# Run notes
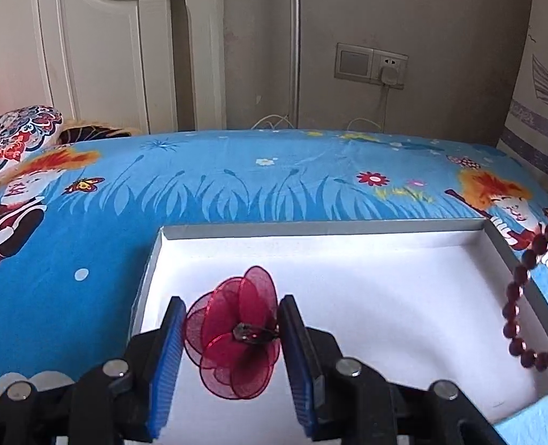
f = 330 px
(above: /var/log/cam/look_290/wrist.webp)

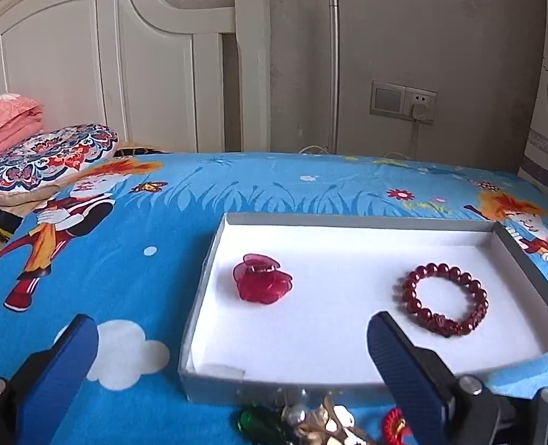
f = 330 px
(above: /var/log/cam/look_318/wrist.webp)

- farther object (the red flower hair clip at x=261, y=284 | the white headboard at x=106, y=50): the white headboard
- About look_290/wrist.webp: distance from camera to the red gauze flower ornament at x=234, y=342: 9.9cm
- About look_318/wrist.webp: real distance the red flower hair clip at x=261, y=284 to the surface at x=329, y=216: 9.9cm
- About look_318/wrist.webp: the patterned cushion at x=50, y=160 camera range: 56.4cm
